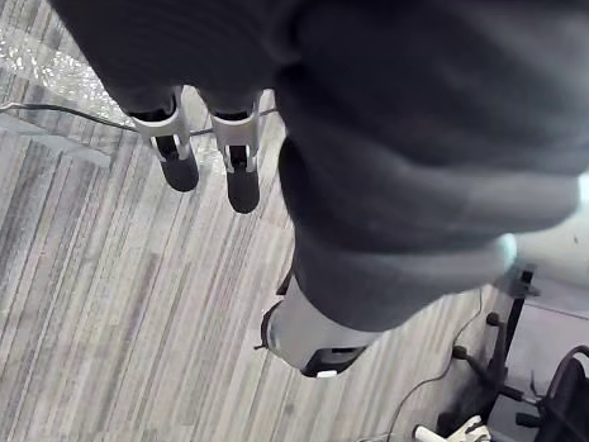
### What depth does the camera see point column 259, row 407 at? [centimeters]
100.5 centimeters, roughly.

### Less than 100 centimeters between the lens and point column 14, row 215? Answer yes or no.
yes

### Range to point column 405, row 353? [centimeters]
It's 150.8 centimeters away.

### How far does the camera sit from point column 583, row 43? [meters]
Roughly 0.051 meters.

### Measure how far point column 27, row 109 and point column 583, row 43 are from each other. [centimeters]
Just about 69.4 centimeters.

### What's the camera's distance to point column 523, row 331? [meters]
About 1.883 meters.

